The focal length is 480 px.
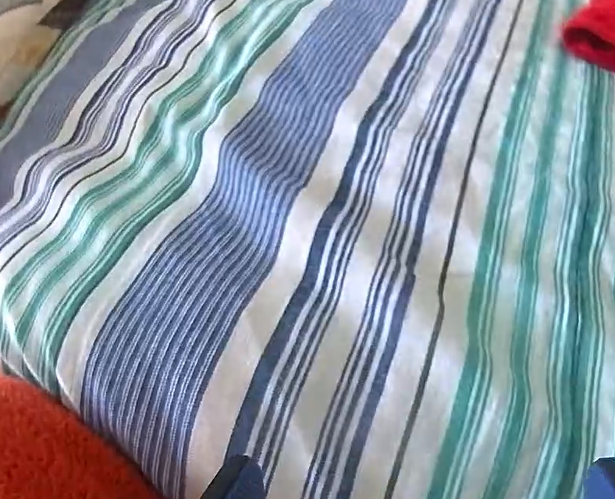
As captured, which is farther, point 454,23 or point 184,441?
point 454,23

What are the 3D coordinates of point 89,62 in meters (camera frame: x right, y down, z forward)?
(-0.173, -0.147, 0.329)

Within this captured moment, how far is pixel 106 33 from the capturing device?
13.72 inches

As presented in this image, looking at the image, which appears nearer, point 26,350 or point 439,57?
point 26,350

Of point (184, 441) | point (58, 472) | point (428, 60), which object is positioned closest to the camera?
point (58, 472)

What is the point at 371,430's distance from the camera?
159mm

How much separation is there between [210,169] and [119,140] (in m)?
0.08

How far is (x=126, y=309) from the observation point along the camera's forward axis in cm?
19.0

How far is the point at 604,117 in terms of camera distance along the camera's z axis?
228 millimetres

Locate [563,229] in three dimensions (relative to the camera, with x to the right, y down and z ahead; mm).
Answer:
(113, -12, 196)

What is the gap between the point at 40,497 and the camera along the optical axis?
125 millimetres

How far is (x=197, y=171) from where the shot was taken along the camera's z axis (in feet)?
0.79

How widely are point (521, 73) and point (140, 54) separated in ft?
0.83

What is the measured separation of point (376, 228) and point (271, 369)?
75 millimetres

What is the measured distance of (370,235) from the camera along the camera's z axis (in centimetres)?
20.4

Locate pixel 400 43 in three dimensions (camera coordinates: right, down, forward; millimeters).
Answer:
(50, -128, 276)

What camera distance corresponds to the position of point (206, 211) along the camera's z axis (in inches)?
8.82

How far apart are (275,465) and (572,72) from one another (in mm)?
268

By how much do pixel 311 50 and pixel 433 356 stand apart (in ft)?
0.67

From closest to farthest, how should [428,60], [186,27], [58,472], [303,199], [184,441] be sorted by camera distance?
[58,472], [184,441], [303,199], [428,60], [186,27]

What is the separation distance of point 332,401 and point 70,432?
0.10m

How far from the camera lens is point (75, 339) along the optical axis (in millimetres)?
181

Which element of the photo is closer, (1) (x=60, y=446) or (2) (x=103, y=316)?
(1) (x=60, y=446)
